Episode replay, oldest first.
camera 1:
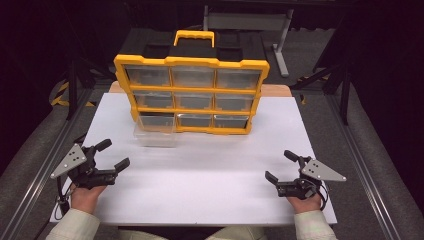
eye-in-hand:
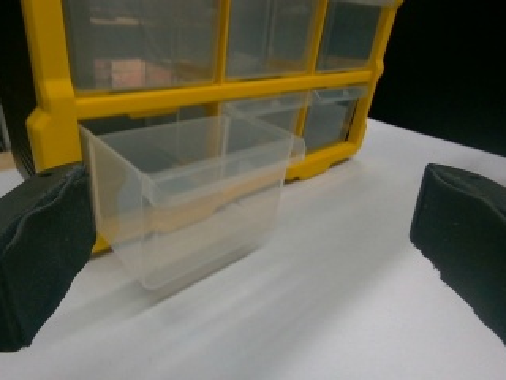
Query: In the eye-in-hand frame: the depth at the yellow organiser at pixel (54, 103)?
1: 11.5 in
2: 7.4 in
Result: 2: 7.4 in
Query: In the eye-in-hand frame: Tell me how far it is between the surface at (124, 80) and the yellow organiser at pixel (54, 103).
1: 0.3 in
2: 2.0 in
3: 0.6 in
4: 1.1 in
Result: 2: 2.0 in
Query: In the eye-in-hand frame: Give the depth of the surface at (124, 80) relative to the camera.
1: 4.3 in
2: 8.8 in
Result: 2: 8.8 in
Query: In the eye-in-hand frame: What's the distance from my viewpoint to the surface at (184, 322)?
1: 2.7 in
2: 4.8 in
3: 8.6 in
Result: 3: 8.6 in
